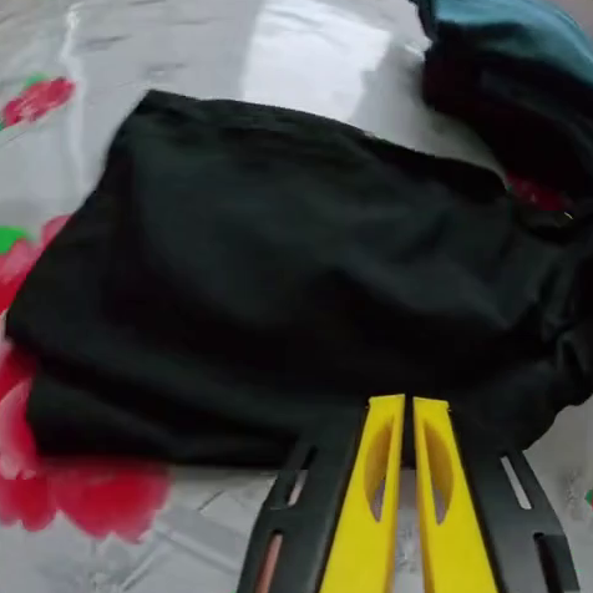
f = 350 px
is the point at x=566, y=419 nearer to camera compared to the point at x=317, y=101
Yes

What's the 3D distance the point at x=528, y=198 to the point at x=444, y=94, in cm? Leave out the unit.
15.9

Let me know the depth of the point at x=528, y=198. In cm, please. Leave out the unit.
35.3

As seen in the photo, which lies farther from the camera: the point at x=444, y=94 or the point at x=512, y=91?
point at x=444, y=94

Can you tell how far the point at x=577, y=137 is from the camera, in cm? Leave out the unit.
31.6

Distance from the point at x=317, y=101 to the point at x=566, y=419, in cm? Leave out the unit.
37.6

